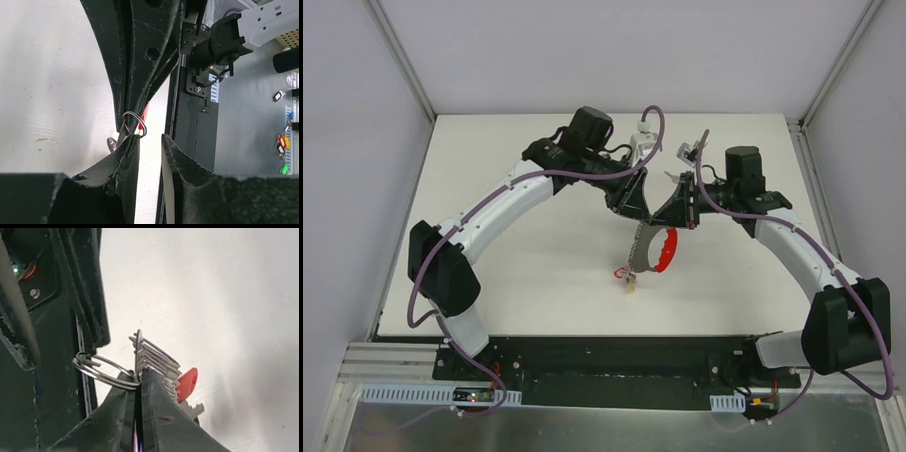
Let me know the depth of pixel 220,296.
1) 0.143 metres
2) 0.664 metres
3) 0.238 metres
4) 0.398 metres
4
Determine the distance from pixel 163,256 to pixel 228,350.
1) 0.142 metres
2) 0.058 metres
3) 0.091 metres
1
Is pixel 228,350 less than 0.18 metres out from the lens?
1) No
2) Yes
1
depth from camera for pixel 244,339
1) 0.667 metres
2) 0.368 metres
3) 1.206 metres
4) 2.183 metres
2
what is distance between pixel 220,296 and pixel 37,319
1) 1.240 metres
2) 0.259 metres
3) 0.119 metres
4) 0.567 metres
2
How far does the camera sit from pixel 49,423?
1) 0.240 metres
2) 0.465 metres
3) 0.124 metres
2
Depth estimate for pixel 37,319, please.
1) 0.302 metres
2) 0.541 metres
2
